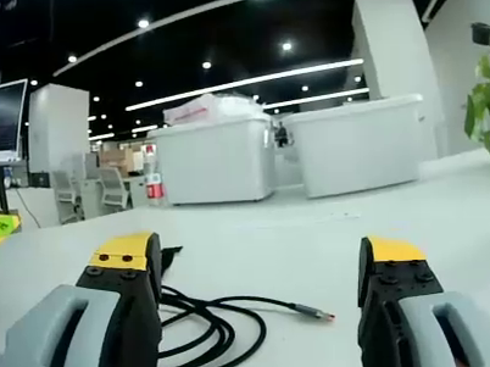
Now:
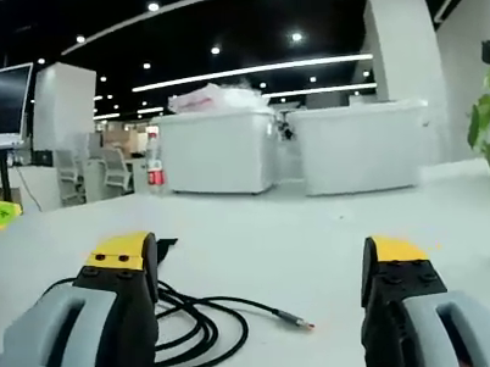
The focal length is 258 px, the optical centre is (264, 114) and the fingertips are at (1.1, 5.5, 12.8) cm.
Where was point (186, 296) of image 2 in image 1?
[196, 300]
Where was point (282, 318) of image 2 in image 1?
[300, 312]
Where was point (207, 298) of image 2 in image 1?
[219, 299]
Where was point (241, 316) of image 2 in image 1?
[257, 314]
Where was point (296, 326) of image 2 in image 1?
[316, 318]
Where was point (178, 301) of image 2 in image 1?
[189, 305]
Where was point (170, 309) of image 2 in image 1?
[180, 313]
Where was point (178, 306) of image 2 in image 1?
[189, 310]
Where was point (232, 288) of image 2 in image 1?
[244, 287]
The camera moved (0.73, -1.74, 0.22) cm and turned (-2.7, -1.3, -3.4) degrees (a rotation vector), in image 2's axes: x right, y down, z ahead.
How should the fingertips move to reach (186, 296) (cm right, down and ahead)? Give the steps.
Match in image 1: (196, 300)
Lens distortion: too large to triangulate
Estimated depth ~ 19.8 cm
Right of the camera ~ -7.8 cm
Down from the camera ~ 18.0 cm
Offset = (right, down, depth) - fingertips = (-7.8, 18.0, 19.8) - (1.1, 5.5, 12.8) = (-8.9, 12.5, 7.0) cm
Between the fingers? no
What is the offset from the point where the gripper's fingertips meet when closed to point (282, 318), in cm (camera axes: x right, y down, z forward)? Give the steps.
Match in image 1: (300, 312)
Lens distortion: too large to triangulate
Estimated depth ~ 16.0 cm
Right of the camera ~ 1.4 cm
Down from the camera ~ 16.6 cm
Offset = (right, down, depth) - fingertips = (1.4, 16.6, 16.0) - (1.1, 5.5, 12.8) = (0.3, 11.1, 3.2) cm
Between the fingers? no
